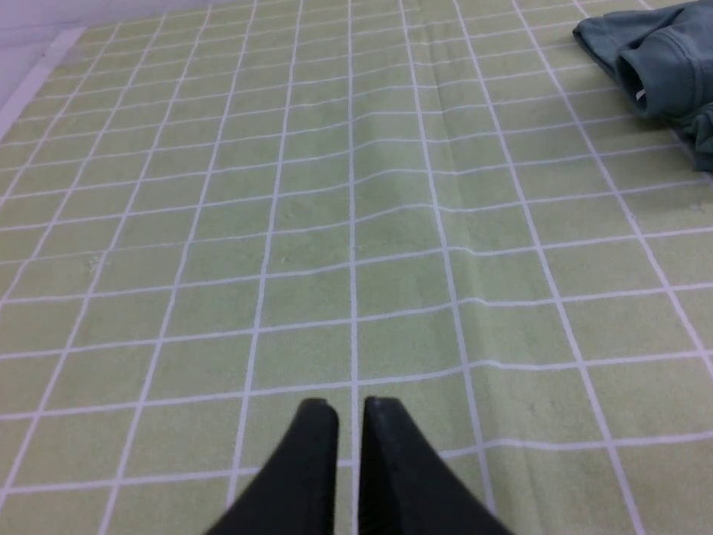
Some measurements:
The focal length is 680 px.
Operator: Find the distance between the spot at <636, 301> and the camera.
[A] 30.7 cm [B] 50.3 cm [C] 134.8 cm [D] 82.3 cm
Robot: A
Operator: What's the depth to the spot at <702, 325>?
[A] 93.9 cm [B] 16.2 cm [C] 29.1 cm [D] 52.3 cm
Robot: C
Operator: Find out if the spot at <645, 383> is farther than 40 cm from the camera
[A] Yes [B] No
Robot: B
